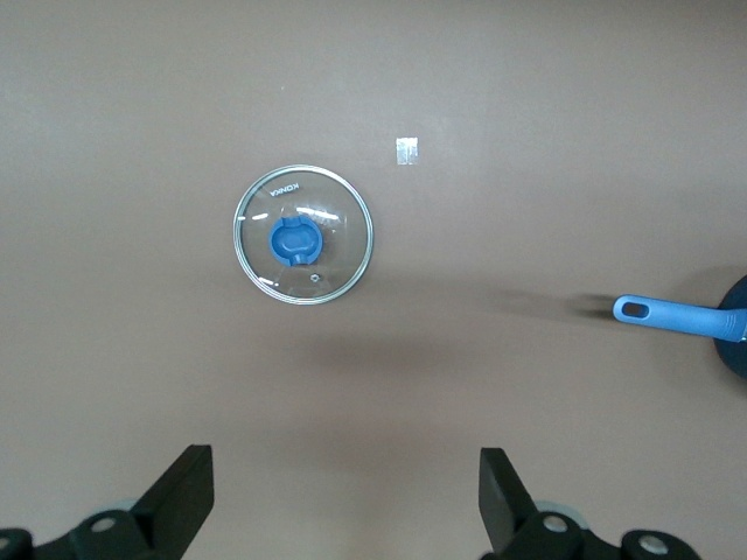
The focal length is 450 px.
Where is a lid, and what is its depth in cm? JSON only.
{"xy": [301, 221], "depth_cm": 50.4}
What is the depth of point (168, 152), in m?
0.548
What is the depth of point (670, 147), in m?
0.520
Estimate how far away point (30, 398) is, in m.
0.622
